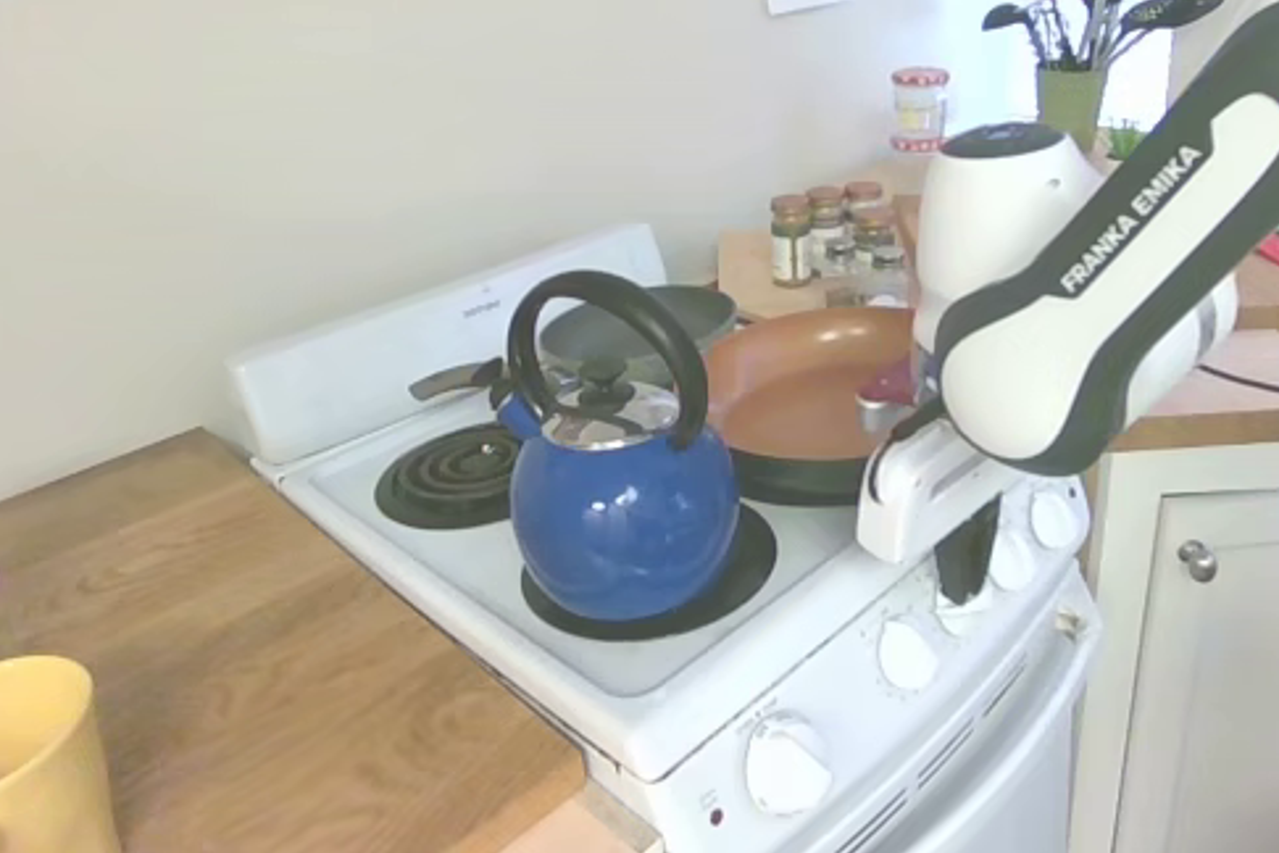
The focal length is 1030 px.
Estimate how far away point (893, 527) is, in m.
0.624
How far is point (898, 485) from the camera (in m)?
0.614
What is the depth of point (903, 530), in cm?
62.4
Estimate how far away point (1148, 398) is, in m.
0.495
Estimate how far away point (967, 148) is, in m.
0.571
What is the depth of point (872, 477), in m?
0.616
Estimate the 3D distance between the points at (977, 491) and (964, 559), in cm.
6.6
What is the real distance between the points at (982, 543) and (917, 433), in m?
0.146
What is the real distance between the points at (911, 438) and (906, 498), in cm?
3.6
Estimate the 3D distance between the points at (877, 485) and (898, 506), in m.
0.018
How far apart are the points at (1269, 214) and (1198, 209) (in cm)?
2.5
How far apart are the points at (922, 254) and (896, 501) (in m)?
0.148
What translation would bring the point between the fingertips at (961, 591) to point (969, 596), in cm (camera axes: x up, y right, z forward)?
0.0, 0.2, -1.5
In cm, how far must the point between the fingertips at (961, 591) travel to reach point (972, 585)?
2.0
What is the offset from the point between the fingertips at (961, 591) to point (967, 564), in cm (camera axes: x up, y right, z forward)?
2.8, -0.5, -3.5
